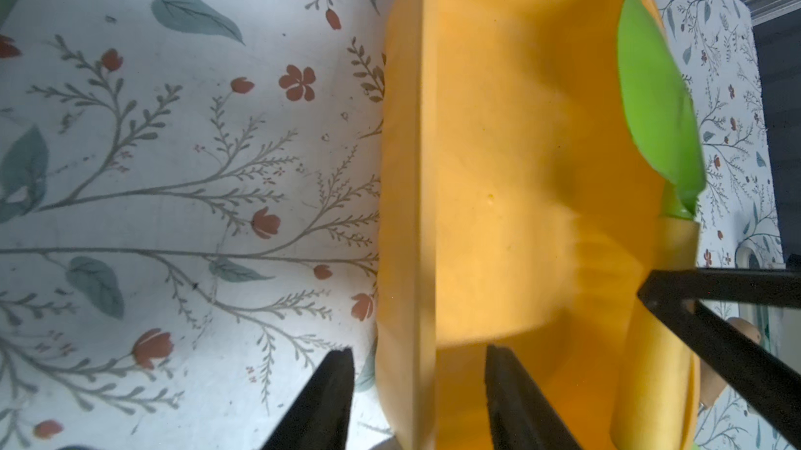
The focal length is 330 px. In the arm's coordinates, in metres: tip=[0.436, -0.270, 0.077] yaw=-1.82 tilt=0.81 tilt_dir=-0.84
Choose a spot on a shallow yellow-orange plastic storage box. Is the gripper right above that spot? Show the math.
Shallow yellow-orange plastic storage box: at (524, 190)
Where the gripper would land: (414, 364)
Gap right in the picture ≈ 0.110 m
Gap up in the picture ≈ 0.062 m
Picture right, in the arm's axes = (cos(yaw), sin(yaw)) = (cos(-1.82), sin(-1.82)) = (-0.247, -0.969)
Picture up, in the arm's axes = (-sin(yaw), cos(yaw)) = (0.969, -0.247)
Move = gap right * picture right + gap up * picture up = 0.110 * (-0.247, -0.969) + 0.062 * (0.969, -0.247) = (0.033, -0.122) m
Goal = tip + move = (0.436, -0.270) + (0.033, -0.122) = (0.469, -0.392) m
Distance to move = sqrt(0.033^2 + (-0.122)^2) = 0.126 m
Lined up (within 0.02 m)? 0.126 >= 0.02, so no
